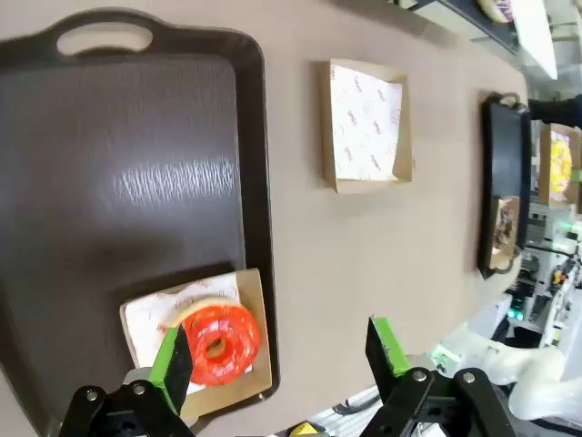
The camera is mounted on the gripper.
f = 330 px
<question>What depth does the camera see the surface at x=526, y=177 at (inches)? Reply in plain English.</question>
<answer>The distance between the lens and the surface at x=526, y=177 is 27.2 in.</answer>
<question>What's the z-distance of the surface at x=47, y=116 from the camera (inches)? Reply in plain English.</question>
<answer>From the viewpoint of this photo, the surface at x=47, y=116 is 8.2 in away.</answer>
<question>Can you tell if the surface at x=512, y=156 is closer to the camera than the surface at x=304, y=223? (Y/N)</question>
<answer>N</answer>
